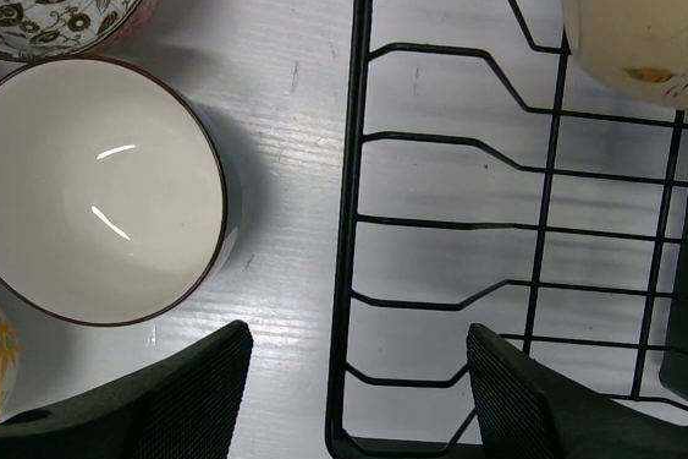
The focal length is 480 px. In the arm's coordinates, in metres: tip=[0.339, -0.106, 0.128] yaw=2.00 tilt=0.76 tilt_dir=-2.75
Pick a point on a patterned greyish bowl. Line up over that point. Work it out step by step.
Patterned greyish bowl: at (39, 17)
Spot straight below the gripper: (356, 331)
Offset right in the picture ≈ -0.157 m
Offset up in the picture ≈ 0.129 m
Picture right, in the arm's axes = (cos(yaw), sin(yaw)) = (cos(2.00), sin(2.00)) = (-0.416, 0.909)
Picture up, in the arm's axes = (-sin(yaw), cos(yaw)) = (-0.909, -0.416)
Move = offset right × picture right + offset up × picture up = -0.157 × (-0.416, 0.909) + 0.129 × (-0.909, -0.416) = (-0.052, -0.196) m
Target = tip + move = (0.339, -0.106) + (-0.052, -0.196) = (0.287, -0.302) m
Length of the move = √((-0.052)² + (-0.196)²) = 0.203 m
Already lined up (within 0.02 m)? 0.203 ≥ 0.02, so no
